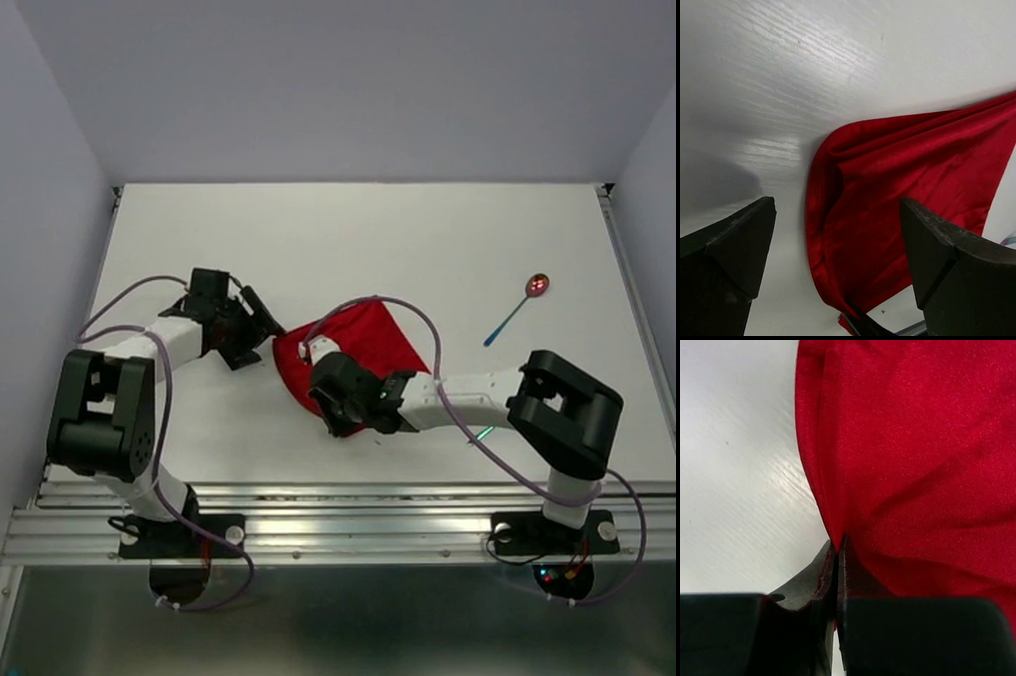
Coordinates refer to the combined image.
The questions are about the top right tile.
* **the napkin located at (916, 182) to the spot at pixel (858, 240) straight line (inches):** 3
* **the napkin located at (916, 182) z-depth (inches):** 9
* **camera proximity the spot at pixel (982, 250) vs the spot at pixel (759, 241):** spot at pixel (982, 250)
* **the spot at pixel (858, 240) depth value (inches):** 9
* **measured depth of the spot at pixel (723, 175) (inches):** 5
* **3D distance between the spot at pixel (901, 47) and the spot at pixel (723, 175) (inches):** 5
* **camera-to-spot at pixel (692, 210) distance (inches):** 5
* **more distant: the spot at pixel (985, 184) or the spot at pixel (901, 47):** spot at pixel (985, 184)
